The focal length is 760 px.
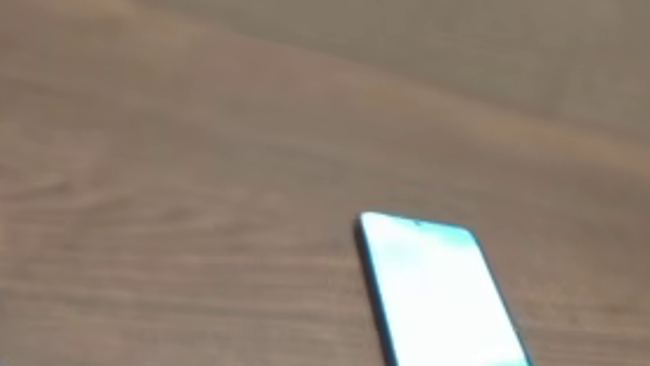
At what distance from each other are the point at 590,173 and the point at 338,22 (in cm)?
23.9

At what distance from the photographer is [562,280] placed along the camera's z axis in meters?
0.460

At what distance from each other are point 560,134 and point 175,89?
0.333 metres

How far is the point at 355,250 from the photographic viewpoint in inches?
16.51

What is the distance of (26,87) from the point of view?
44.8cm

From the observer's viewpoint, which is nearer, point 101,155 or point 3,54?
point 101,155

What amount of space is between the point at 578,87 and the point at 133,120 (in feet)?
1.322

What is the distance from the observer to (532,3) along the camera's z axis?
621mm

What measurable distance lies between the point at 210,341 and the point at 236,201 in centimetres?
10.4

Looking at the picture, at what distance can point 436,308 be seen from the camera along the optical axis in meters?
0.388

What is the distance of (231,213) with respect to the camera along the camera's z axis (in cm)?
41.2

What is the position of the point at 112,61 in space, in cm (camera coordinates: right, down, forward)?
(-13.8, -8.0, 50.2)

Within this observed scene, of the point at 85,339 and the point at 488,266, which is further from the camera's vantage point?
the point at 488,266

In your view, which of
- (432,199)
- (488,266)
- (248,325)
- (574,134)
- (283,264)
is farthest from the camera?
(574,134)

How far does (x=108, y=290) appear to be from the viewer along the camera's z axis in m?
0.341

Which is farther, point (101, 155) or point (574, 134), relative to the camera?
point (574, 134)

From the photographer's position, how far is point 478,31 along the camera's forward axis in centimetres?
63.3

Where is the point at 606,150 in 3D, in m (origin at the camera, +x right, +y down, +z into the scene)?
(0.247, -0.029, 0.649)

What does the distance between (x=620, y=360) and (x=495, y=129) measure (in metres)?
0.242

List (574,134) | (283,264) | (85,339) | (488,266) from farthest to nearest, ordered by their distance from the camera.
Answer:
(574,134), (488,266), (283,264), (85,339)

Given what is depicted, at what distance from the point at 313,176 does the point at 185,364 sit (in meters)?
0.175

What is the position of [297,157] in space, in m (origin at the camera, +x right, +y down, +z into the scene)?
(-0.017, -0.016, 0.480)

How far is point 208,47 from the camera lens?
1.845ft
